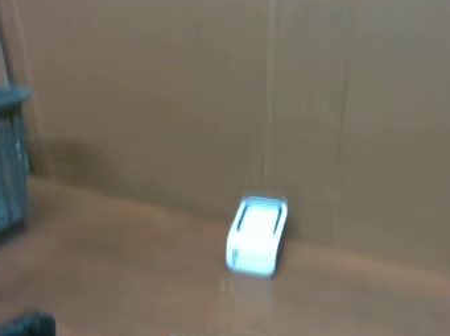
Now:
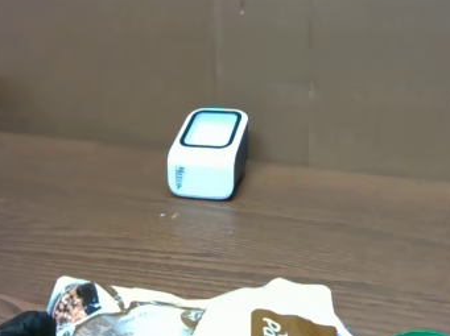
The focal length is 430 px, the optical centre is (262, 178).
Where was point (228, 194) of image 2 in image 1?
[271, 274]
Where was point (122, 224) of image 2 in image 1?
[194, 294]
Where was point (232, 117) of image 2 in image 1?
[276, 209]
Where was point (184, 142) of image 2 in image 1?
[239, 229]
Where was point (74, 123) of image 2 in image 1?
[145, 189]
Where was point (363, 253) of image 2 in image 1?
[366, 333]
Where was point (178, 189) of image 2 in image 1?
[233, 266]
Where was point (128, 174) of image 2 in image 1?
[192, 244]
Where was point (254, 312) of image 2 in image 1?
out of view
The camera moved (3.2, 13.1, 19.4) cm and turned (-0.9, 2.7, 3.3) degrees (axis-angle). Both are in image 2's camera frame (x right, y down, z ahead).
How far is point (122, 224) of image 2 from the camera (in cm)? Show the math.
In image 1: (194, 294)
Lens distortion: small
Without the rotation = (194, 294) rotated by (0.9, -2.7, -3.3) degrees = (180, 292)
Disparity in y = 292 - 224 = 68 px
Pixels from centre = 292 - 178 = 114 px
Depth = (focal length * move down - pixels from centre * move ahead) / disparity = (430 * 13.1 - 114 * 19.4) / 68 = (5633 - 2211.6) / 68 = 3421.4 / 68 = 50.3 cm
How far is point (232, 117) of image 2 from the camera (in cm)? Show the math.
In image 1: (276, 209)
Lens distortion: small
Without the rotation = (276, 209) rotated by (0.9, -2.7, -3.3) degrees = (257, 202)
Disparity in y = 202 - 117 = 85 px
Pixels from centre = 202 - 178 = 24 px
Depth = (focal length * move down - pixels from centre * move ahead) / disparity = (430 * 13.1 - 24 * 19.4) / 85 = (5633 - 465.6) / 85 = 5167.4 / 85 = 60.8 cm
